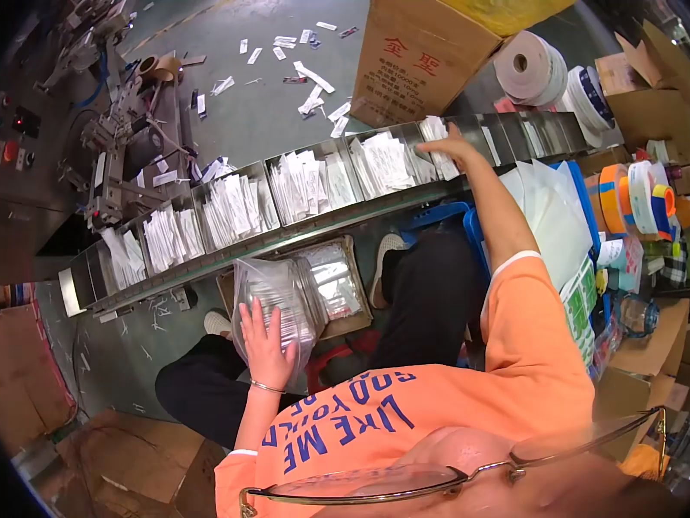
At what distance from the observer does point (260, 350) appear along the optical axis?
0.395 meters

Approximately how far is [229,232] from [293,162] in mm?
169

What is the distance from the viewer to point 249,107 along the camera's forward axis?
79.9 centimetres

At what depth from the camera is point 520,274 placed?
272mm

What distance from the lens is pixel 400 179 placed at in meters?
0.474

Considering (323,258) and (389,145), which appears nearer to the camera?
(389,145)

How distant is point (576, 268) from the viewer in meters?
0.448

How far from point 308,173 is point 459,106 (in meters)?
0.907

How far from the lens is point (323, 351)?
0.796m

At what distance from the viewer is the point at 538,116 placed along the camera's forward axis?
56.9 cm

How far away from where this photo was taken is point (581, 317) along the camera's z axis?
445 millimetres

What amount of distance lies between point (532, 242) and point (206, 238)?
1.835ft

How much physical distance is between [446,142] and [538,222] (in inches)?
9.55

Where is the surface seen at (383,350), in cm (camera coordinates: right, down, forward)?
(7.0, 16.8, 46.7)

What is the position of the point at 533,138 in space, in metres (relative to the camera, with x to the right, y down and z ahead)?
(0.534, -0.344, 0.557)

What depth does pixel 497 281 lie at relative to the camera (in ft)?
0.977

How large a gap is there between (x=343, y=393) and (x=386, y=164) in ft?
1.280

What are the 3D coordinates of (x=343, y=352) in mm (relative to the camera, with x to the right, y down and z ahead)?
(-7, 284, 771)

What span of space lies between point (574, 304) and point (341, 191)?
59.9 cm
